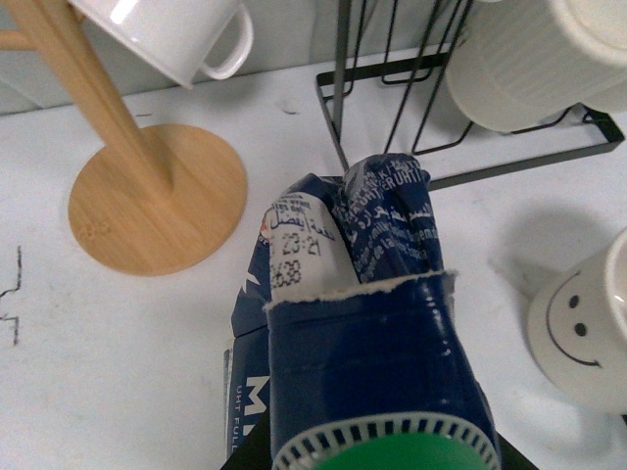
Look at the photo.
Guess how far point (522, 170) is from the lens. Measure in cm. The camera is 30.5 cm from point (522, 170).
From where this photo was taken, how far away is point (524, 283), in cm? Estimated at 26.4 cm.
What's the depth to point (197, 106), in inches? It's roughly 12.9 in from the lens.
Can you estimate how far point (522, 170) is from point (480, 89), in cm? Just about 11.6 cm.
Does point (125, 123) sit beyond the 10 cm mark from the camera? yes
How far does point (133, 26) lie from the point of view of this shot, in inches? Approximately 6.4 in.
